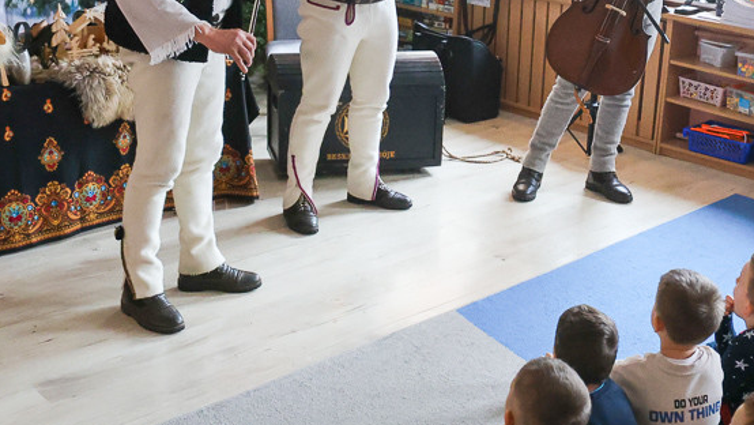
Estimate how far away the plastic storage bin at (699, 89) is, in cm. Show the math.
Opposite edges: (678, 85), (725, 97)
Physical size ~ 24.3 cm
Size in the image = sqrt((725 - 678)**2 + (97 - 85)**2) = 49 px
Focal length ~ 1040 px
Distance = focal length * physical size / size in the image = 1040 * 24.3 / 49 = 515.8 cm
